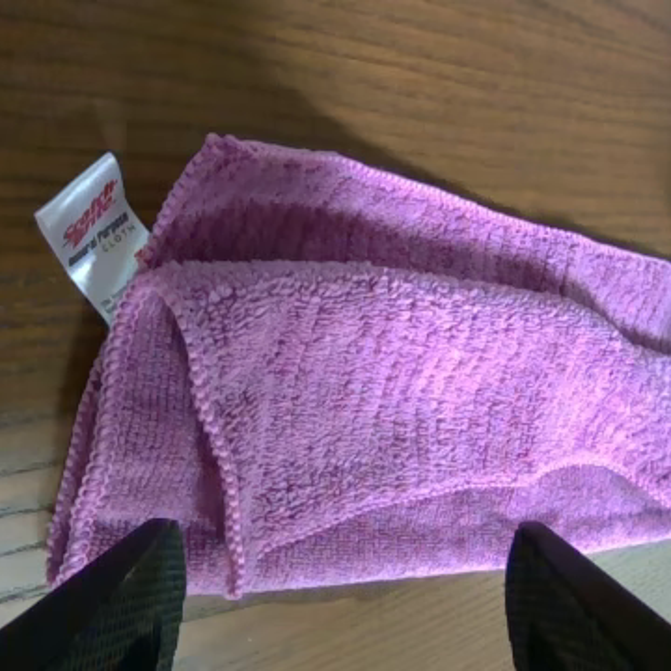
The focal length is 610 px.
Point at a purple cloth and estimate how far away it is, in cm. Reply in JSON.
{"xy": [403, 373], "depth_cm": 16.7}
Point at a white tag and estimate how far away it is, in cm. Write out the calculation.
Pixel: (94, 230)
Edge pixels: (64, 267), (137, 220)
Apparent span = √((137 − 64)² + (267 − 220)²) = 87 px
Physical span ≈ 2.0 cm
Depth = focal length × physical span ÷ apparent span = 610 × 2.0 ÷ 87 = 14.0 cm
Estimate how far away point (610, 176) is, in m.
0.24
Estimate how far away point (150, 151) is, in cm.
14.2
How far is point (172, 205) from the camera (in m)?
0.14
